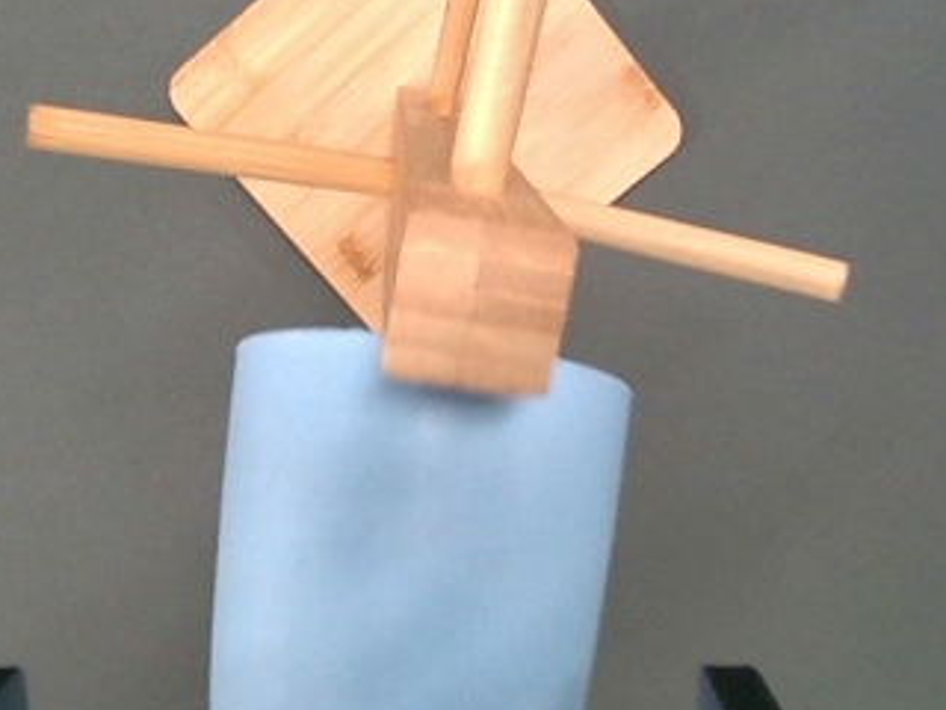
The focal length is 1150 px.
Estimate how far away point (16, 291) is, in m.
0.51
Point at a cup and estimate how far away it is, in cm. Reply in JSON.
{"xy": [418, 533], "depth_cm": 18.5}
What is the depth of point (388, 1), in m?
0.47
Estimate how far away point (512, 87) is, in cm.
17.6
